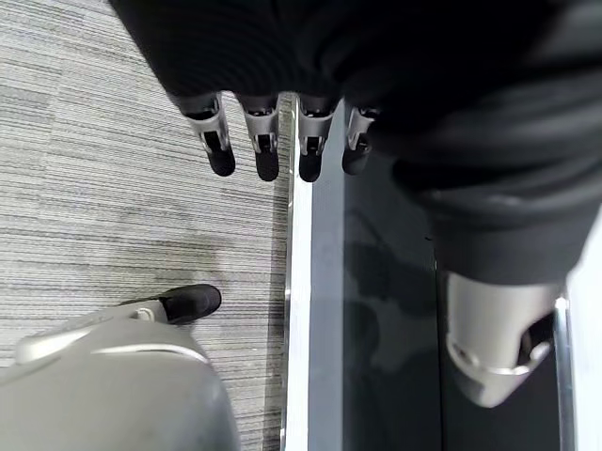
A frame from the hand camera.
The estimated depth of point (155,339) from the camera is 148 millimeters.
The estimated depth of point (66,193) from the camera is 531 millimeters.
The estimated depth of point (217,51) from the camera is 81 millimeters.
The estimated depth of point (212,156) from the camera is 167 millimeters.
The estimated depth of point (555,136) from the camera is 57 millimeters.
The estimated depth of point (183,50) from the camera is 82 millimeters.
